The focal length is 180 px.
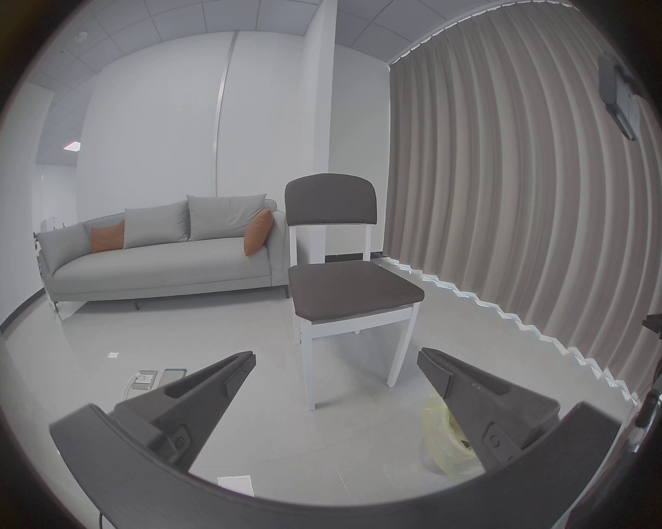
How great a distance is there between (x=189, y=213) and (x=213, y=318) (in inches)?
38.19

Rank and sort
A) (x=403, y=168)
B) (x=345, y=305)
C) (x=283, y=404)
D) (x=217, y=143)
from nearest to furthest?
(x=345, y=305) < (x=283, y=404) < (x=217, y=143) < (x=403, y=168)

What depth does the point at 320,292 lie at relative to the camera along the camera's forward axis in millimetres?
484

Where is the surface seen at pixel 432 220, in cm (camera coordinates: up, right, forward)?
(45.5, 102.8, 165.1)

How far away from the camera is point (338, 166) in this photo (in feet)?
6.265

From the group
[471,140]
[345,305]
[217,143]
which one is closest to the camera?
[345,305]

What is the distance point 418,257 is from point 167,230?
8.269 ft

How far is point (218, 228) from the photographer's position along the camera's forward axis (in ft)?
4.407

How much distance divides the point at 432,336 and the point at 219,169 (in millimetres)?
2260

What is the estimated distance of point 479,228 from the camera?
48.19 inches

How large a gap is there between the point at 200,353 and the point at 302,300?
73.7 centimetres

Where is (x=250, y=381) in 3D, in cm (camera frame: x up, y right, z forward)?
(-48.8, -34.0, 63.5)

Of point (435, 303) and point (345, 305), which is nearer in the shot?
point (345, 305)

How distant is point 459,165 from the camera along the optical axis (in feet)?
4.201

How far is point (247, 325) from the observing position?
3.237 feet

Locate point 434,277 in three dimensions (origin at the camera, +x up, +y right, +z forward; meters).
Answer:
(-0.135, 1.100, 1.755)

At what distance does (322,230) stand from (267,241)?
0.411 m

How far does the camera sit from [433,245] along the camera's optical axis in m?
1.704

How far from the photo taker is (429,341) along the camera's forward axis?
89.1 cm

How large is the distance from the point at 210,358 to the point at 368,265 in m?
0.866

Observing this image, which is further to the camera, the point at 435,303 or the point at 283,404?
the point at 435,303

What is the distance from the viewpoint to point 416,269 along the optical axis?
195.3cm

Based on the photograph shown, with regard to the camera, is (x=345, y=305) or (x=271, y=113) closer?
(x=345, y=305)
